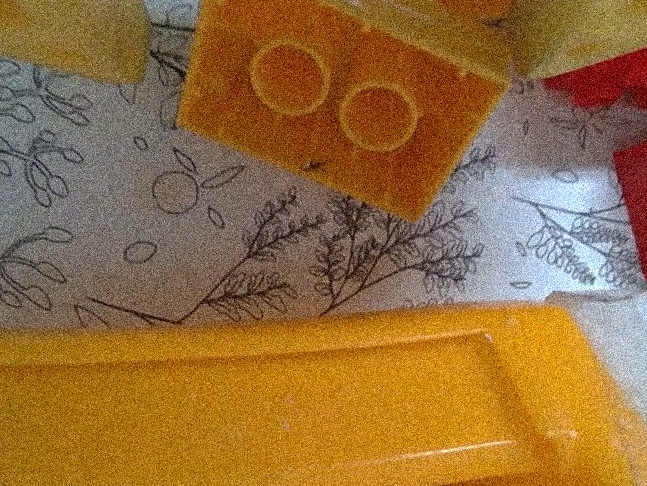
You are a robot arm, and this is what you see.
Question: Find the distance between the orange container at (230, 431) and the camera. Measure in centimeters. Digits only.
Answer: 6.7

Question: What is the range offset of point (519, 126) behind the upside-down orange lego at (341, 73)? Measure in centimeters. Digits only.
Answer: 2.5

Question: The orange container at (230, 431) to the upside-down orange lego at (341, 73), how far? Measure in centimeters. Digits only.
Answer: 6.2

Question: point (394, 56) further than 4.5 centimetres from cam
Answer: yes

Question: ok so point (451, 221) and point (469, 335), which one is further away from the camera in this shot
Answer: point (451, 221)

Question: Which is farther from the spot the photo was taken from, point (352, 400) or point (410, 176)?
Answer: point (410, 176)

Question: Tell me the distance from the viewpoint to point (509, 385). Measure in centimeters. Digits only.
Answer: 7.2

